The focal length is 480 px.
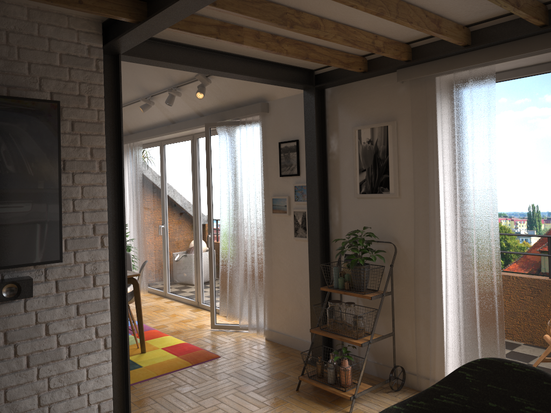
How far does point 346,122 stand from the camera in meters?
3.96

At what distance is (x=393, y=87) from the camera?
11.9 feet

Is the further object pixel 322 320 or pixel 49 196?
pixel 322 320

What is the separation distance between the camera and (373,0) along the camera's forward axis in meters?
2.37

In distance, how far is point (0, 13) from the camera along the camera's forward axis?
7.80 ft

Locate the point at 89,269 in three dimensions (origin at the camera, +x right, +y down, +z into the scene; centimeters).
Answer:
(-103, 46, 263)

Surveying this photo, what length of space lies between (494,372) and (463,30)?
6.76ft

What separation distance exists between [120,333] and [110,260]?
0.45 meters

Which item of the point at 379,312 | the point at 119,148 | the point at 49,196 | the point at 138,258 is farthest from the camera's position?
the point at 138,258

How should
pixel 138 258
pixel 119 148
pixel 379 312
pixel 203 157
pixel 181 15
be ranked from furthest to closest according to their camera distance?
1. pixel 138 258
2. pixel 203 157
3. pixel 379 312
4. pixel 119 148
5. pixel 181 15

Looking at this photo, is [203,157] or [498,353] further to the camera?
[203,157]

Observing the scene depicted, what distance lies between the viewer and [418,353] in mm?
3395

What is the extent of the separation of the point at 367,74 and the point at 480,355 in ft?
6.87

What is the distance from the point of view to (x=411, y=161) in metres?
3.51

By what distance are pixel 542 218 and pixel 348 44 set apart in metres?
1.66

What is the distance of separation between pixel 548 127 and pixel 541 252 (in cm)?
80

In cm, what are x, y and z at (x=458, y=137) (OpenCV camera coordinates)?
(121, -32, 316)

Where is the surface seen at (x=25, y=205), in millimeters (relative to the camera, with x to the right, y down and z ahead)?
(-1239, 96, 2359)

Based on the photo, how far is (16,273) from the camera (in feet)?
7.86

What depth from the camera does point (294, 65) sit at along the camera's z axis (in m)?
3.85

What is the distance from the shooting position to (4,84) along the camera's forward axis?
238 cm

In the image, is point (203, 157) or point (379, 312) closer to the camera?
point (379, 312)

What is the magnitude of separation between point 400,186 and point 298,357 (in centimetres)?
182
